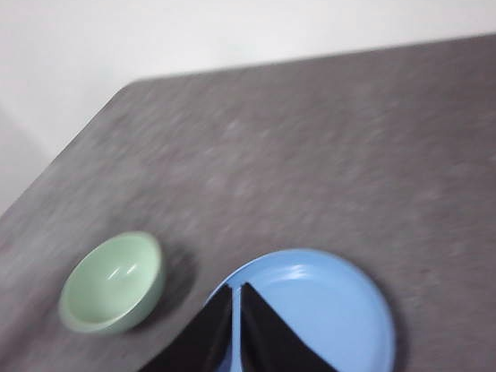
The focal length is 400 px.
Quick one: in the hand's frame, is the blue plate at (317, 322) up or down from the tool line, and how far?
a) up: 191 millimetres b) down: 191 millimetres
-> b
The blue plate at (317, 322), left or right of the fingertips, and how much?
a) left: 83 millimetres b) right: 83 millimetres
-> b
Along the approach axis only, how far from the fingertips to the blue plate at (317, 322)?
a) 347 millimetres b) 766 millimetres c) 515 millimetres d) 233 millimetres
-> d
